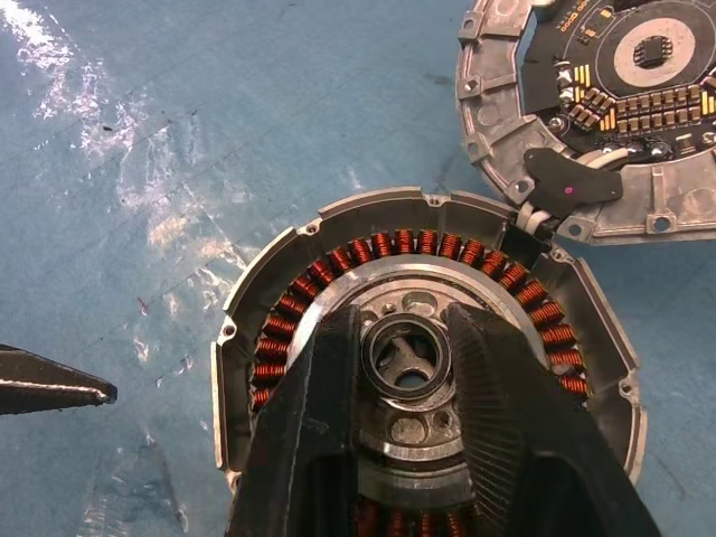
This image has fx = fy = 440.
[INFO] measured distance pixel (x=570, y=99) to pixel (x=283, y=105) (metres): 0.125
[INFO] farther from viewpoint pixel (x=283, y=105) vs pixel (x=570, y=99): pixel (x=283, y=105)
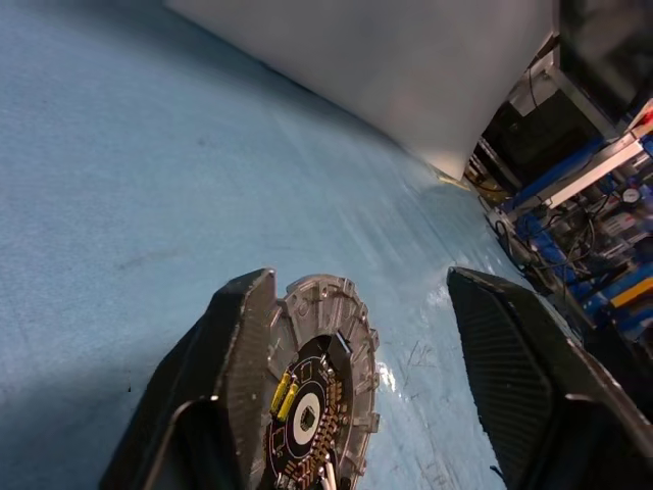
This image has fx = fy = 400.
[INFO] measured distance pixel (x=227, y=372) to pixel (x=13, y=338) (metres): 0.115
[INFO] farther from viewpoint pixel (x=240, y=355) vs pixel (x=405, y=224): pixel (x=405, y=224)
